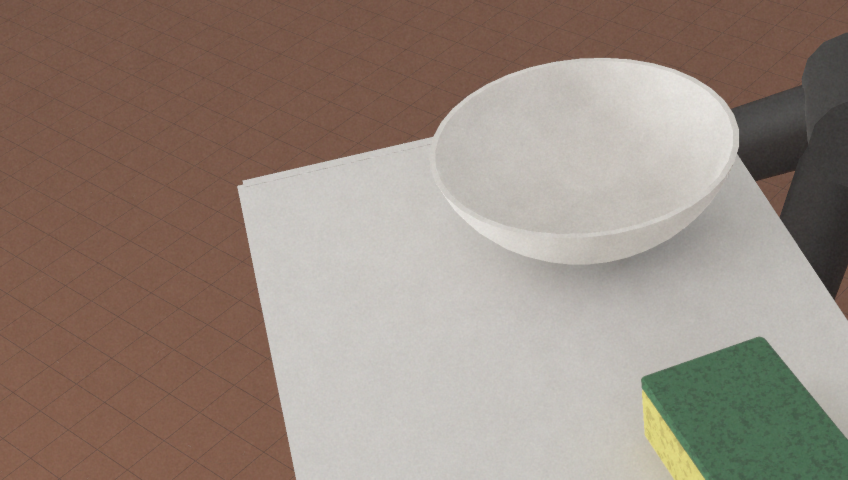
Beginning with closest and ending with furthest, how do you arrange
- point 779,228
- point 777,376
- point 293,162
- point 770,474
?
point 770,474
point 777,376
point 779,228
point 293,162

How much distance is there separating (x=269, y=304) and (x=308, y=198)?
88mm

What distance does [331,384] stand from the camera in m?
0.750

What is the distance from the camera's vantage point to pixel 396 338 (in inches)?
30.28

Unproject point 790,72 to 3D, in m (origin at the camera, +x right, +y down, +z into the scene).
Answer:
(0.463, -0.212, 2.007)

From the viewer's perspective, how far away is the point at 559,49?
2.122 meters

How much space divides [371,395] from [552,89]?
21.5cm

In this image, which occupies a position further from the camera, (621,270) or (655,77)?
(655,77)

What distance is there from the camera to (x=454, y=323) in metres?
0.772

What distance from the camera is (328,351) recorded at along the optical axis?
0.768m

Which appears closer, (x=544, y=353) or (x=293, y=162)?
(x=544, y=353)

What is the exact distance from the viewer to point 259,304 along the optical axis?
1785 mm

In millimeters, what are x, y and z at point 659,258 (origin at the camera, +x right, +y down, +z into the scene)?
(117, 9, 790)

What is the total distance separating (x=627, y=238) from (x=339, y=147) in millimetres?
1289

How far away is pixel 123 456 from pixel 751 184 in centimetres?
96.1

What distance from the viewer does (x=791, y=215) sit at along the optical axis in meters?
1.300

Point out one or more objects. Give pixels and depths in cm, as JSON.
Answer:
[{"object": "bowl", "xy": [585, 158], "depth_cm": 85.4}]

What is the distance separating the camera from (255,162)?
2007mm
